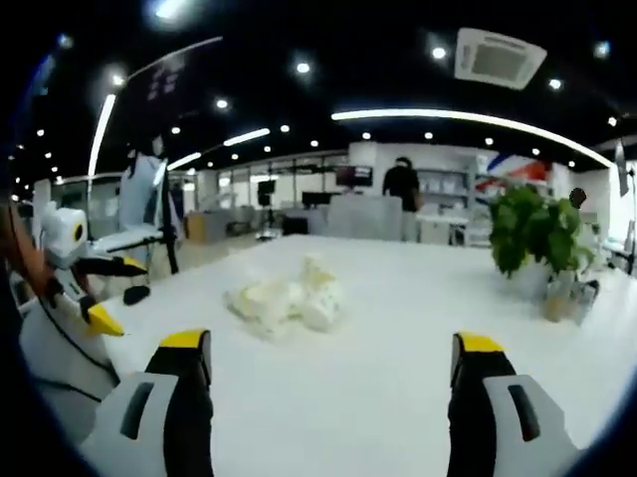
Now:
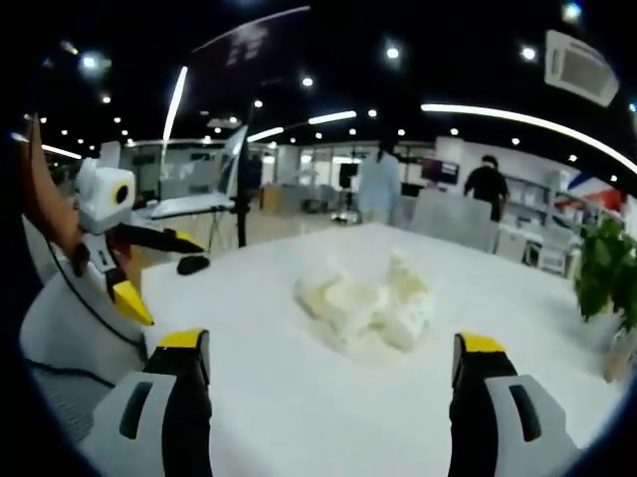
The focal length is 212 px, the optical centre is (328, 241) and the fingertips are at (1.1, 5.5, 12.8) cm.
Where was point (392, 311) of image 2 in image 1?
[307, 301]
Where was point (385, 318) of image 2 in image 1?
[302, 308]
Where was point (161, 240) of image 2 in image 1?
[112, 268]
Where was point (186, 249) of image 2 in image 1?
[134, 273]
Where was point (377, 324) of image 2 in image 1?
[297, 314]
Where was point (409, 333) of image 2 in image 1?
[323, 316]
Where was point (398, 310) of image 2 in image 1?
[312, 299]
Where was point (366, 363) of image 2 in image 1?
[292, 345]
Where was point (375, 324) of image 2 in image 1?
[296, 314]
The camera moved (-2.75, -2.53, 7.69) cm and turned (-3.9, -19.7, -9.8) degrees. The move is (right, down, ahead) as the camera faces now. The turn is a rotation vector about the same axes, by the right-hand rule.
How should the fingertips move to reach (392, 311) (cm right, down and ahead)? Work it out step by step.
Match in image 1: (307, 301)
Lens distortion: too large to triangulate
Depth ≈ 30.5 cm
Right of the camera ≈ 9.9 cm
Down from the camera ≈ 10.8 cm
Offset = (right, down, depth) - fingertips = (9.9, 10.8, 30.5) - (1.1, 5.5, 12.8) = (8.8, 5.3, 17.7) cm
Would the fingertips close on that exact spot? no
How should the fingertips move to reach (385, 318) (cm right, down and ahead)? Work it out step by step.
Match in image 1: (302, 308)
Lens distortion: too large to triangulate
Depth ≈ 30.7 cm
Right of the camera ≈ 8.9 cm
Down from the camera ≈ 12.0 cm
Offset = (right, down, depth) - fingertips = (8.9, 12.0, 30.7) - (1.1, 5.5, 12.8) = (7.8, 6.5, 17.9) cm
Would the fingertips close on that exact spot? no
